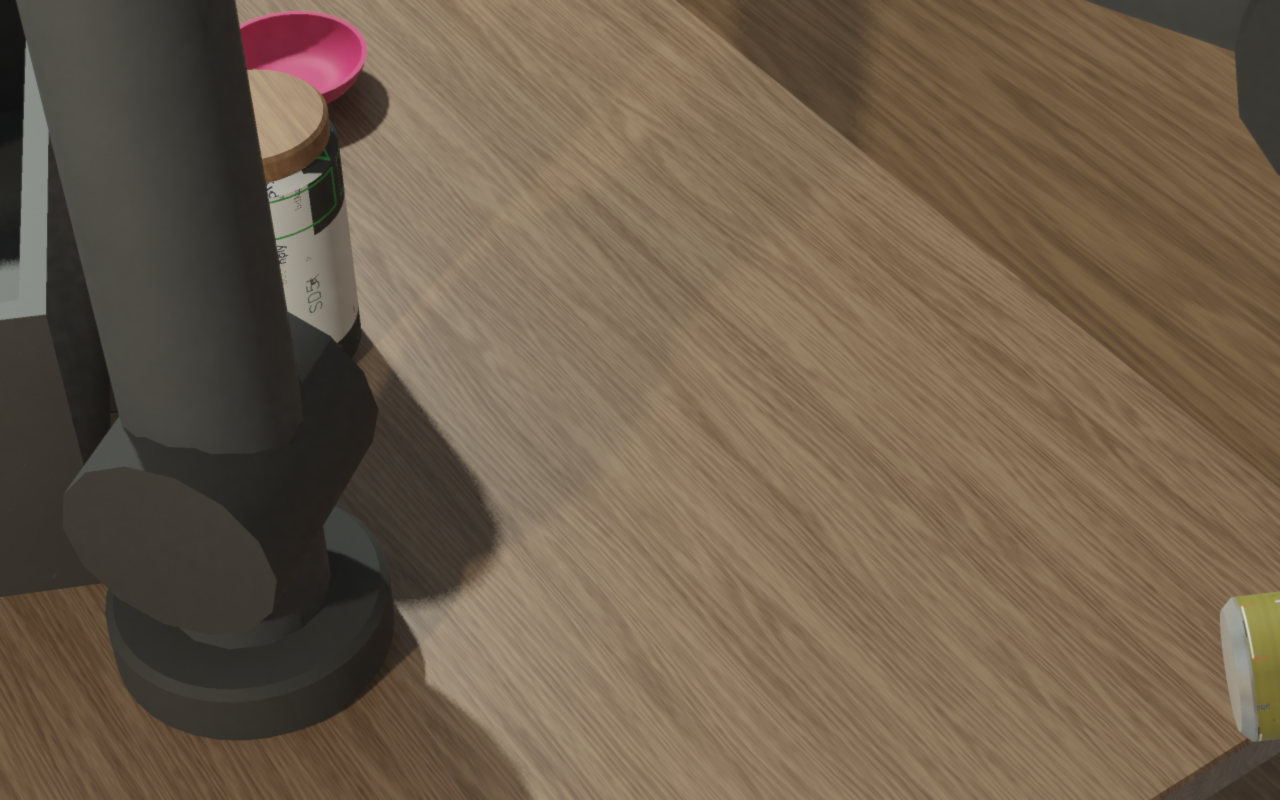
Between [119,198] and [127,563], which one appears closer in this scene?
[119,198]

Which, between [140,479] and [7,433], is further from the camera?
[7,433]

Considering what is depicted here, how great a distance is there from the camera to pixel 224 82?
79.6 centimetres

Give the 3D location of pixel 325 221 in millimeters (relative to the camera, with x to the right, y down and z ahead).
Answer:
(-155, -88, 1088)

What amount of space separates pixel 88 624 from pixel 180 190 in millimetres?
306

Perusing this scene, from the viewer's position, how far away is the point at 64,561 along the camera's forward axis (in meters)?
1.040

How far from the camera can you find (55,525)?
102.3cm

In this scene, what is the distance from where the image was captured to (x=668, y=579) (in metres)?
1.056

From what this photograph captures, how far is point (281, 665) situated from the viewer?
3.196 ft

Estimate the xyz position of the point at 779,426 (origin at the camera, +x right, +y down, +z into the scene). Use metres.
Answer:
(0.071, 0.014, 1.132)

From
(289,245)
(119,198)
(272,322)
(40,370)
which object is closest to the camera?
(119,198)

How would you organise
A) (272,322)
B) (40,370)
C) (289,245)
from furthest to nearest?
(289,245) > (40,370) > (272,322)

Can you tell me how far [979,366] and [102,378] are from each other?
0.453m

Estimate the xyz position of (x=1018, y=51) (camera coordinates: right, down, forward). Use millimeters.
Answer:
(194, -179, 1136)

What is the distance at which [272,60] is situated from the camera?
1.357 m

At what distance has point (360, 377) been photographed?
964mm

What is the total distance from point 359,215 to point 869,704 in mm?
439

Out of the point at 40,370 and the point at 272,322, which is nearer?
the point at 272,322

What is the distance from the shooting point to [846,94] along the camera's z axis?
1.288 metres

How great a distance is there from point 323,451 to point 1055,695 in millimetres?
348

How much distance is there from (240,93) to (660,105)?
0.548m

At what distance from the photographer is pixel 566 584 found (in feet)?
3.459

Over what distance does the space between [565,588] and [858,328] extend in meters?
0.239
